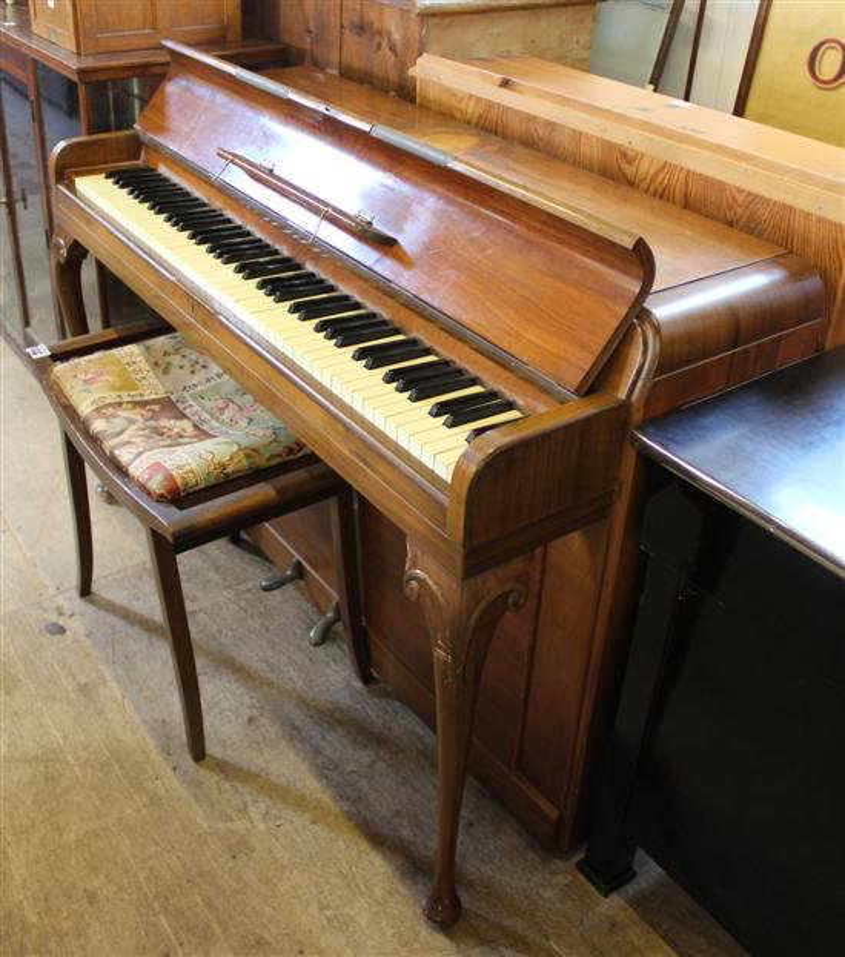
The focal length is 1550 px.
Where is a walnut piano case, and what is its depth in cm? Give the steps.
Location: (397, 292)
Edges: (169, 77), (556, 538)
Size in the image = sqrt((556 - 169)^2 + (538 - 77)^2) = 602 px
True size: about 93.9 cm
Depth = focal length * true size / size in the image = 1550 * 93.9 / 602 = 241.8 cm
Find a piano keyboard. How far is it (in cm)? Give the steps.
Location: (306, 318)
Edges: (79, 177), (475, 435)
Size in the image = sqrt((475 - 79)^2 + (435 - 177)^2) = 473 px
True size: about 76.4 cm
Depth = focal length * true size / size in the image = 1550 * 76.4 / 473 = 250.4 cm
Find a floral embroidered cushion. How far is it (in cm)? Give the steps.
Location: (172, 417)
Edges: (56, 370), (301, 453)
Size in the image = sqrt((301 - 56)^2 + (453 - 370)^2) = 259 px
True size: about 47.0 cm
Depth = focal length * true size / size in the image = 1550 * 47.0 / 259 = 281.3 cm
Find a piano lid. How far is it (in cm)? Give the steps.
Location: (409, 218)
Edges: (160, 89), (626, 324)
Size in the image = sqrt((626 - 160)^2 + (324 - 89)^2) = 522 px
True size: about 85.2 cm
Depth = focal length * true size / size in the image = 1550 * 85.2 / 522 = 253.0 cm
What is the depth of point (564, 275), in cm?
230.5
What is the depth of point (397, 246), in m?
2.547
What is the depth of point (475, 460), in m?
2.078
